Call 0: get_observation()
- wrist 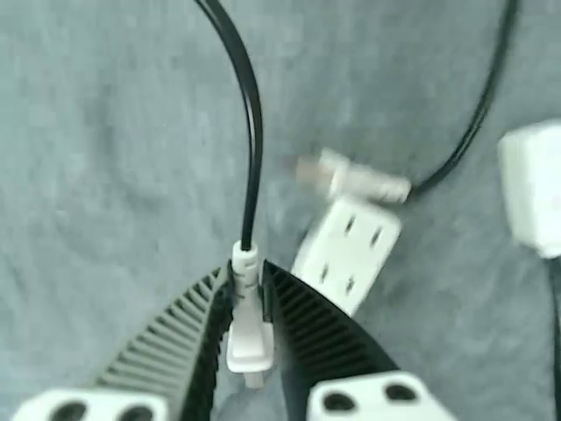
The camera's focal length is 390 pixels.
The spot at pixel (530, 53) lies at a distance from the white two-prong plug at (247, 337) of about 17cm.
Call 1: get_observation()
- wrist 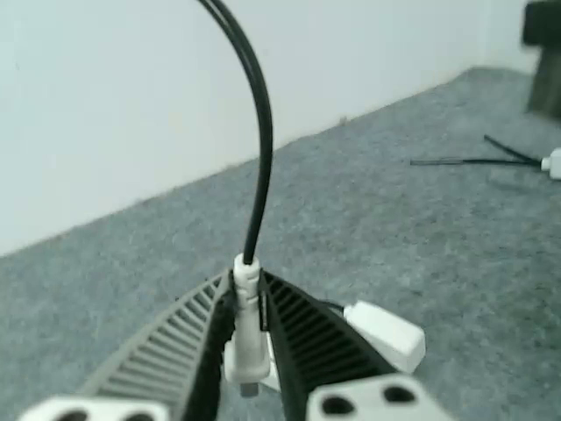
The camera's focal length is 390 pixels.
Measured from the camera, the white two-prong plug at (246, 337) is 13cm away.
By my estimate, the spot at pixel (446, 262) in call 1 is 34cm from the camera.
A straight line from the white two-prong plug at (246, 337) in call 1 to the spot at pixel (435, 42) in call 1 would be 65cm long.
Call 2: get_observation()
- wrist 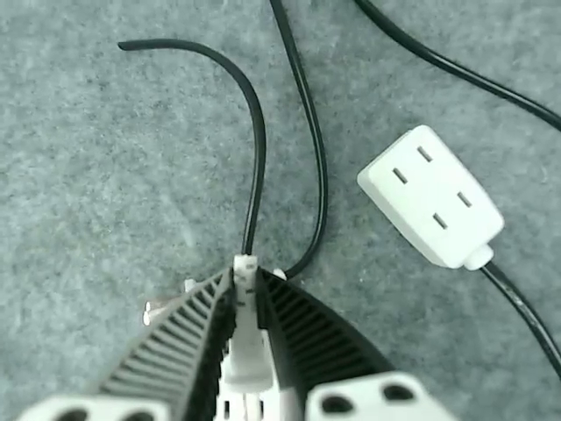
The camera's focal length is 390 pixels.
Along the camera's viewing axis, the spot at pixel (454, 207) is 14cm out.
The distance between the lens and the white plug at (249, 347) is 13cm.
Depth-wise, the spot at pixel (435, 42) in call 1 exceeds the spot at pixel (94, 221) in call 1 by 17cm.
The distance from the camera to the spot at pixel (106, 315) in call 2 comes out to 16cm.
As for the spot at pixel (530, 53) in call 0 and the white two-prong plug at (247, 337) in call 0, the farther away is the spot at pixel (530, 53) in call 0.
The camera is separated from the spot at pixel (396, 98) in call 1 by 64cm.
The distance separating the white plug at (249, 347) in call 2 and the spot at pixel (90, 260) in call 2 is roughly 8cm.
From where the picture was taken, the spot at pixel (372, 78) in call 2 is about 17cm away.
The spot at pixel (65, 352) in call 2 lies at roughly 16cm from the camera.
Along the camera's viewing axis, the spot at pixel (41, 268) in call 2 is 16cm out.
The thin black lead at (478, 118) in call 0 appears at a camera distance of 17cm.
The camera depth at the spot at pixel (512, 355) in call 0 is 19cm.
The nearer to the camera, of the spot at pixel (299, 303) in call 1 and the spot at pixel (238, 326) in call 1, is the spot at pixel (299, 303) in call 1.
